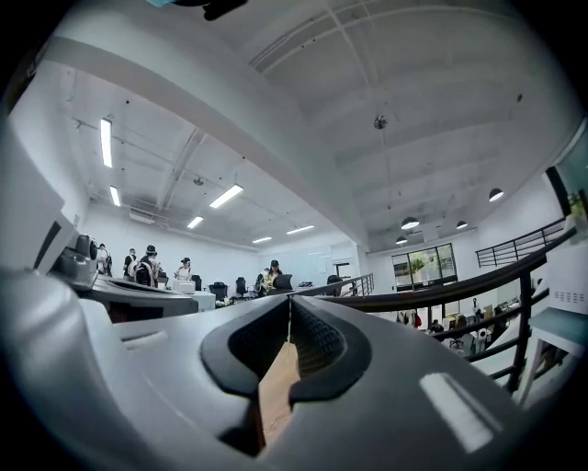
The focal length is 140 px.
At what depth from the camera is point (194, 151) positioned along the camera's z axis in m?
2.223

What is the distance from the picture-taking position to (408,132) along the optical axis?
2110mm

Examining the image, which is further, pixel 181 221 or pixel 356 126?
pixel 181 221

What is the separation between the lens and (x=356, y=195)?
14.438 feet

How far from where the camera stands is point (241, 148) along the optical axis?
1029 mm

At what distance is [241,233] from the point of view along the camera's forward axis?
22.522 ft

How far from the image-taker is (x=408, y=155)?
104.64 inches

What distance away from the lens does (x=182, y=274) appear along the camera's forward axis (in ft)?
9.681

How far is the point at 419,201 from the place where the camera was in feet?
14.444

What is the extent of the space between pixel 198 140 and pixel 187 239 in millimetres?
4661

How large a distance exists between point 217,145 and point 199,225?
4.282 meters

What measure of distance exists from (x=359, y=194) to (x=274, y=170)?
393.0cm

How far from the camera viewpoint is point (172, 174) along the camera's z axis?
2752mm

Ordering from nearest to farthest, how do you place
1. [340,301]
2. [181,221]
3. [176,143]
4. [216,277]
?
[340,301] < [176,143] < [181,221] < [216,277]

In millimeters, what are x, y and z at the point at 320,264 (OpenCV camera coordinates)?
(1078, 1343, 5481)

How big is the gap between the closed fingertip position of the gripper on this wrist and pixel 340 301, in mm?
719

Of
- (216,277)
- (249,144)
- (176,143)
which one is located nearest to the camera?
(249,144)

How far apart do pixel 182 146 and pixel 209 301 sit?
126.95 inches

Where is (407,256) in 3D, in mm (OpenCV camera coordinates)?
(5423, 1184, 5472)

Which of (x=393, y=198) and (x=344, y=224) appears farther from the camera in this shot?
(x=393, y=198)

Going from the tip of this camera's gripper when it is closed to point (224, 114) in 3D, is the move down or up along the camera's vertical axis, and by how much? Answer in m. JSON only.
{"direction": "up", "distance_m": 0.873}

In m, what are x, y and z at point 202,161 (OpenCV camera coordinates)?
(-2.152, -1.654, 2.735)

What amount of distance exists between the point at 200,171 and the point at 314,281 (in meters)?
5.279

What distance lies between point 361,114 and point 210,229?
669.7cm

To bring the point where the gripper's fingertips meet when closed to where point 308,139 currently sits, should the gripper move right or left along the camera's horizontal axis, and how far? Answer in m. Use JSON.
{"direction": "right", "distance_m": 0.243}

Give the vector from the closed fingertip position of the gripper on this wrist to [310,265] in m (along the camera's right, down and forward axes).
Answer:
(0.691, 1.361, 5.532)

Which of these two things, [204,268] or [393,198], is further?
[204,268]
